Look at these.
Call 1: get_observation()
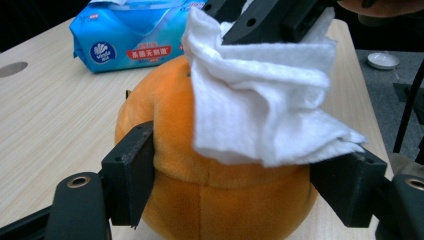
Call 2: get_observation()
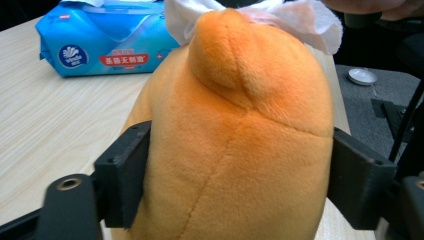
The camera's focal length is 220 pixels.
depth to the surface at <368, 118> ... 116.2 cm
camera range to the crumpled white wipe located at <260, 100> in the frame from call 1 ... 5.6 cm
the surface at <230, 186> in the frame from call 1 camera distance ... 7.4 cm
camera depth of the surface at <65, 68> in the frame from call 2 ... 27.4 cm
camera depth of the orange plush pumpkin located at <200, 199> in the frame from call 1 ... 7.6 cm
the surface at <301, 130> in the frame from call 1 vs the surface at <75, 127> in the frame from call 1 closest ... The surface at <301, 130> in the frame from call 1
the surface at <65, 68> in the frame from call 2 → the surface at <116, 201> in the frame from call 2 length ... 27.9 cm
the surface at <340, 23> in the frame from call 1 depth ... 36.5 cm
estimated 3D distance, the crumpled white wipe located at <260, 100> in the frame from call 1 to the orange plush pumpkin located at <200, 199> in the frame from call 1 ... 4.2 cm
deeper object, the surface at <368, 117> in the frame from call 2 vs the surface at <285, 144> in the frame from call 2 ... The surface at <368, 117> in the frame from call 2
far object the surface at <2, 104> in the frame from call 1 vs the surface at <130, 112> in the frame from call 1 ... The surface at <2, 104> in the frame from call 1
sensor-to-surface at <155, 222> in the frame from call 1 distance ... 8.7 cm
